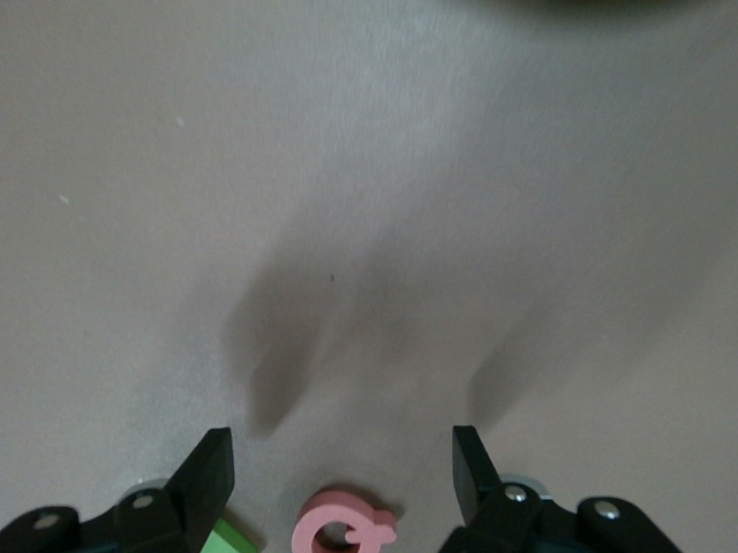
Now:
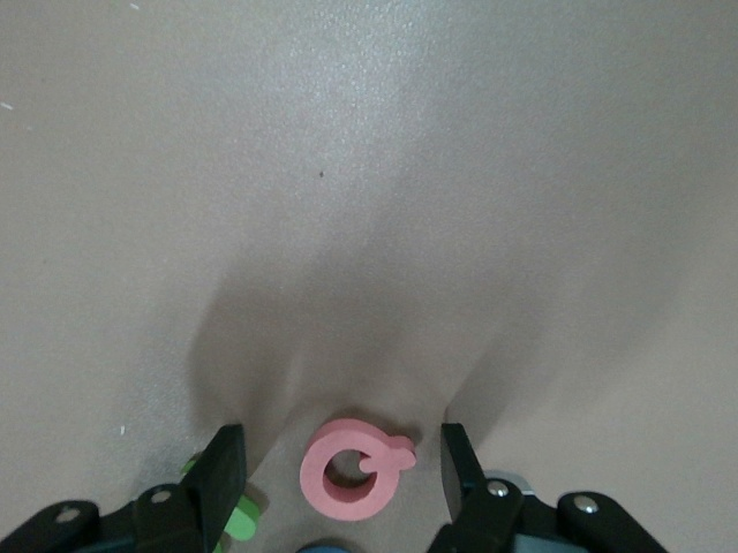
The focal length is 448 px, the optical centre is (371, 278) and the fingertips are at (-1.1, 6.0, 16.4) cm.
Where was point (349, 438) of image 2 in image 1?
[338, 512]
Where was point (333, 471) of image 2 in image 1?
[323, 535]
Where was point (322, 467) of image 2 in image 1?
[312, 534]
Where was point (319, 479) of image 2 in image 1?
[309, 545]
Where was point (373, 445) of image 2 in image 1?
[358, 519]
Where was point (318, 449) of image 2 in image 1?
[310, 519]
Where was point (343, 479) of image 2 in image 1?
[330, 543]
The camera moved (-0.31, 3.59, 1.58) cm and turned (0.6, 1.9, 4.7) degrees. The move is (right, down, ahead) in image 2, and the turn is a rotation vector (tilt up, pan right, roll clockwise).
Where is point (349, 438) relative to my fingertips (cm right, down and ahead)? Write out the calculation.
Match in image 1: (338, 512)
Lens distortion: small
Without the rotation = (338, 512) rotated by (-0.6, -1.9, -4.7) degrees = (342, 521)
Parallax in y = 521 - 438 = 83 px
Pixels from centre = 521 - 278 = 243 px
Depth = (focal length × move down - pixels from centre × move ahead) / parallax = (448 × 3.59 - 243 × 1.58) / 83 = (1608.32 - 383.94) / 83 = 1224.38 / 83 = 14.8 cm
Right of the camera = (x - centre x) × depth / focal length = (349 - 371) × 14.8 / 448 = -0.7 cm
Down from the camera = (y - centre y) × depth / focal length = (438 - 278) × 14.8 / 448 = 5.3 cm
Offset = (right, down, depth) - fingertips = (-0.7, 5.3, 14.8) - (-1.1, 6.0, 16.4) = (0.4, -0.7, -1.6) cm
Would the fingertips close on that exact spot? yes
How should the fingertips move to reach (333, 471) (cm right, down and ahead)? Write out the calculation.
Match in image 1: (323, 535)
Lens distortion: small
Without the rotation = (323, 535) rotated by (-0.6, -1.9, -4.7) degrees = (329, 546)
Parallax in y = 546 - 471 = 75 px
Pixels from centre = 546 - 278 = 268 px
Depth = (focal length × move down - pixels from centre × move ahead) / parallax = (448 × 3.59 - 268 × 1.58) / 75 = (1608.32 - 423.44) / 75 = 1184.88 / 75 = 15.8 cm
Right of the camera = (x - centre x) × depth / focal length = (333 - 371) × 15.8 / 448 = -1.3 cm
Down from the camera = (y - centre y) × depth / focal length = (471 - 278) × 15.8 / 448 = 6.8 cm
Offset = (right, down, depth) - fingertips = (-1.3, 6.8, 15.8) - (-1.1, 6.0, 16.4) = (-0.2, 0.8, -0.6) cm
Would the fingertips close on that exact spot? yes
